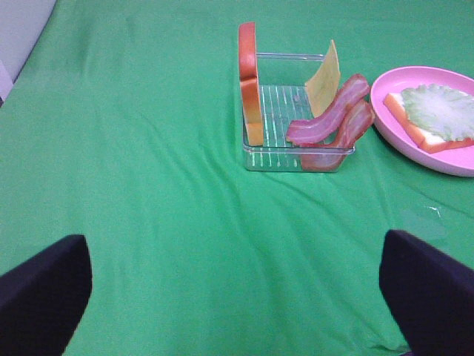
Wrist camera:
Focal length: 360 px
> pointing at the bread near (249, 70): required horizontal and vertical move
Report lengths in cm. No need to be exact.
Translate 2 centimeters right and 2 centimeters up.
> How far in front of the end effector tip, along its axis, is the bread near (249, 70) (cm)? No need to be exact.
Approximately 32 centimeters.
